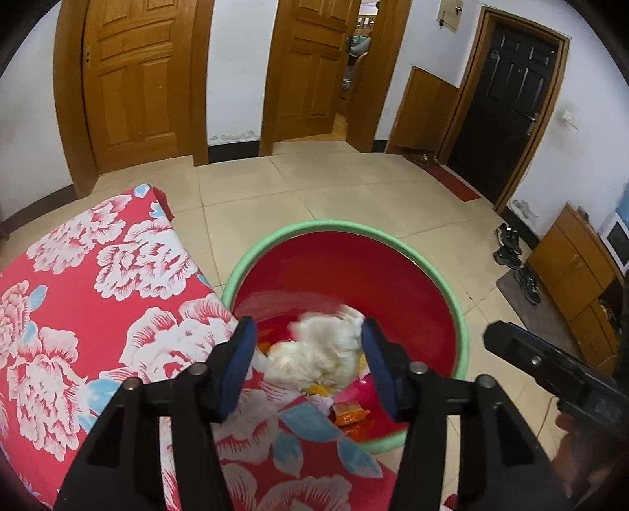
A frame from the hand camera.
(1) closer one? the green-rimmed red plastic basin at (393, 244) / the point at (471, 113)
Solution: The green-rimmed red plastic basin at (393, 244) sits closer.
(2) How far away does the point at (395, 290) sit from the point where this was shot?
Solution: The depth is 31.2 cm.
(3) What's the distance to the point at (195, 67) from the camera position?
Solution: Roughly 90.0 cm.
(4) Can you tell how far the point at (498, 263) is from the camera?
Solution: It's about 122.0 cm away.
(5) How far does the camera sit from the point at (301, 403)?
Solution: Somewhere near 13.2 cm.
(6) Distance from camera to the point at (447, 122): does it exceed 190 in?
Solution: No
